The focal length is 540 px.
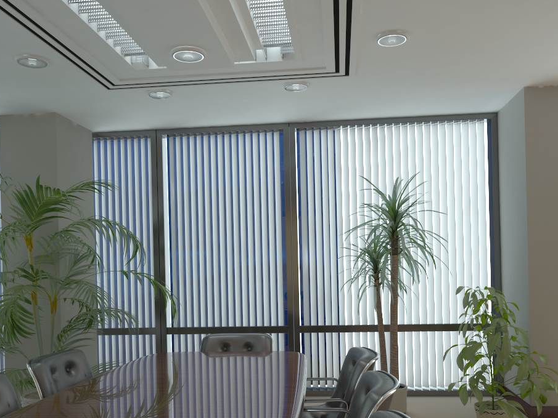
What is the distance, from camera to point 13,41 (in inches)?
153

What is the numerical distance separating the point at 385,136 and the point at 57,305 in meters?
3.91

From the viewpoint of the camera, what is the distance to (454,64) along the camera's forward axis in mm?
4480

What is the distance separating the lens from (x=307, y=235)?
243 inches

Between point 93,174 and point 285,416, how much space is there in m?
4.80

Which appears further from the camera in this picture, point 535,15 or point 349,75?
point 349,75

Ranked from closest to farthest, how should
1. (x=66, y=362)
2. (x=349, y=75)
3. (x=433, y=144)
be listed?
(x=66, y=362)
(x=349, y=75)
(x=433, y=144)

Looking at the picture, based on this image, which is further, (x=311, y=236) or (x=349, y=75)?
(x=311, y=236)

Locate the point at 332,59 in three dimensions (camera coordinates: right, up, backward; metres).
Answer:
(0.41, 1.13, -4.27)

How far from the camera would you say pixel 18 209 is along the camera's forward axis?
476cm

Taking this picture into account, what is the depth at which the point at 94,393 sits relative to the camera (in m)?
3.09

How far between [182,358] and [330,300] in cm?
226

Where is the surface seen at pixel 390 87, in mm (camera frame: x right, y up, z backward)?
(1006, 1086, -5016)

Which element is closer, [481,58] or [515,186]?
[481,58]

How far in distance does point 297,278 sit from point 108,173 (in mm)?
2537

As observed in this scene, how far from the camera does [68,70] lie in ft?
14.6

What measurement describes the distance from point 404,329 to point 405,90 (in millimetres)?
2510

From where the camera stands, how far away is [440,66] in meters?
4.52

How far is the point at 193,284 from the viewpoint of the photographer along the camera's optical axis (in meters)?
6.23

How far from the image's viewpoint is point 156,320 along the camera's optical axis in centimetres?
611

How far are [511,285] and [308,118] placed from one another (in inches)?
108

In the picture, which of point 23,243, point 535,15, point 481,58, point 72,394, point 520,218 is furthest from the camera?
point 23,243

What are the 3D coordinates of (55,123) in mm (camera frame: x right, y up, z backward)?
(-2217, 842, -5554)
